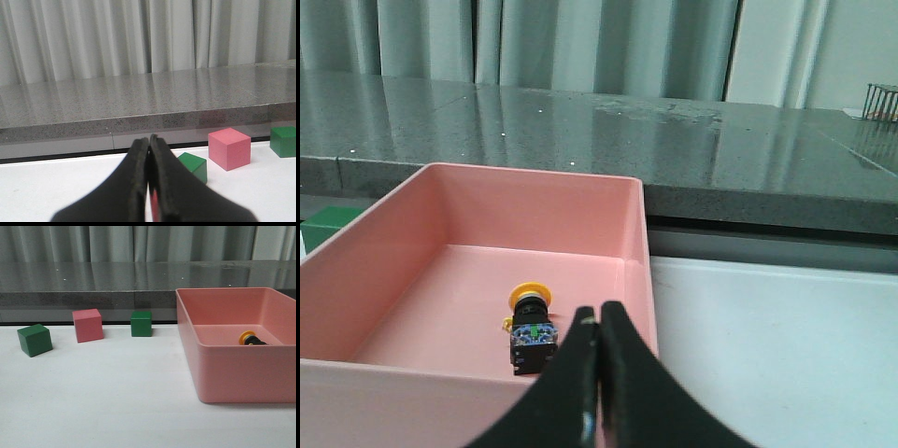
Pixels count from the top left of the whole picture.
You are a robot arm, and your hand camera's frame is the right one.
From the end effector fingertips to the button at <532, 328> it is 268 millimeters.
